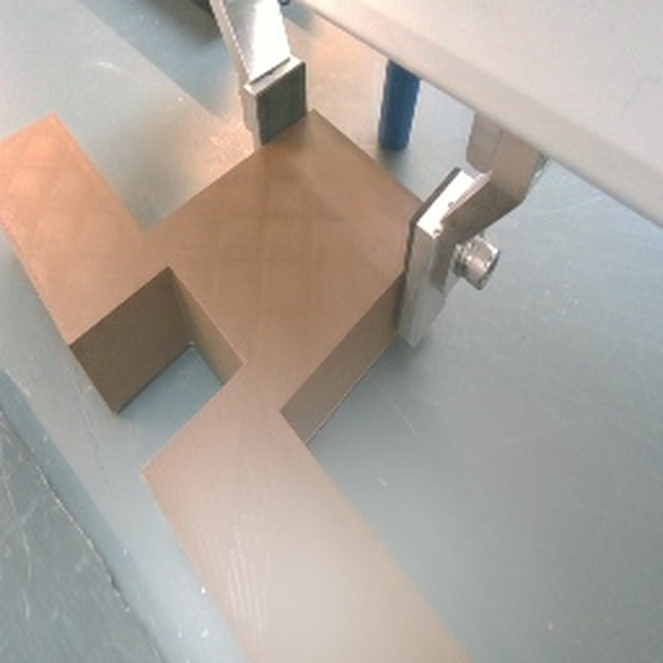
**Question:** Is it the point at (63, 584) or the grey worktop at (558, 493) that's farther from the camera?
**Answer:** the grey worktop at (558, 493)

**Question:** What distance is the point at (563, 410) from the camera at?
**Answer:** ~136 mm

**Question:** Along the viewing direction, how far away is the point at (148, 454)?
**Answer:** ~124 mm

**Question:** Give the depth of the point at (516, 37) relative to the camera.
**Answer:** ~61 mm

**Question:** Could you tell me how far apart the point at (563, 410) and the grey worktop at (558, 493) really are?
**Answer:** ~23 mm

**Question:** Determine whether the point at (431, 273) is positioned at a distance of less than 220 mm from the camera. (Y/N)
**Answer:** Y

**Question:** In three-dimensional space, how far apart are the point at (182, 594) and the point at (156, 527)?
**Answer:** ~16 mm

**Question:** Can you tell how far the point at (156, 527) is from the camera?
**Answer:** ~116 mm

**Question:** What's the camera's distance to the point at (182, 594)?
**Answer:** ~109 mm

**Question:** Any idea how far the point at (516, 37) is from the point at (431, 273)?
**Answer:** ~61 mm

